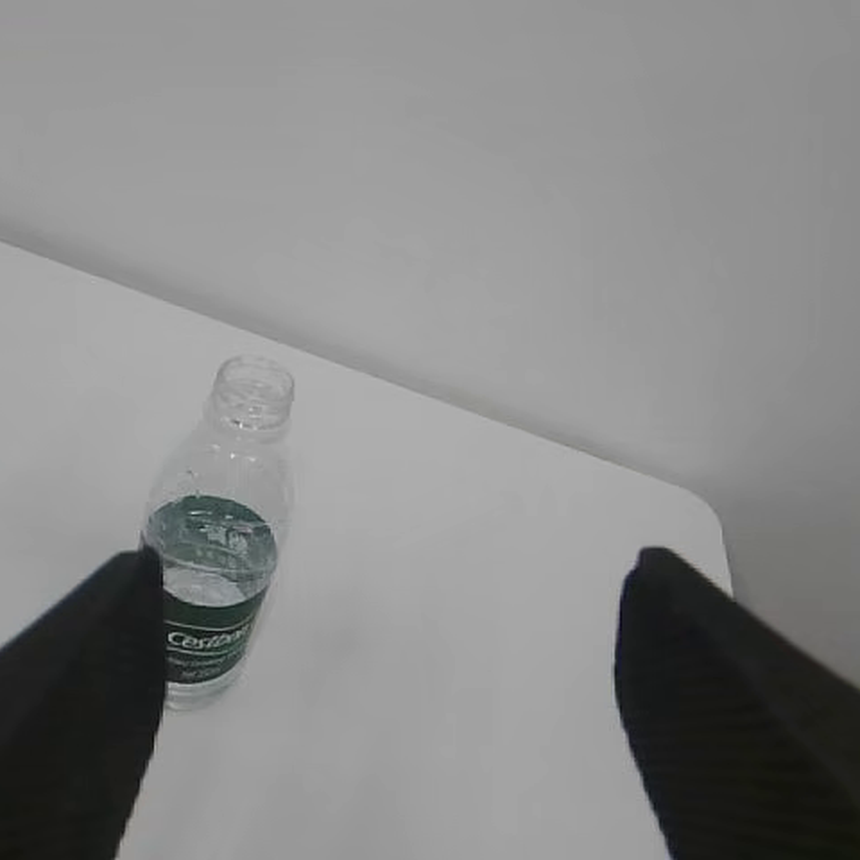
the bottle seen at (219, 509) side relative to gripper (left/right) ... Left.
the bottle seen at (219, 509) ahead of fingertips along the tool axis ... 19 centimetres.
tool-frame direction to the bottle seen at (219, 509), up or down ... Down.
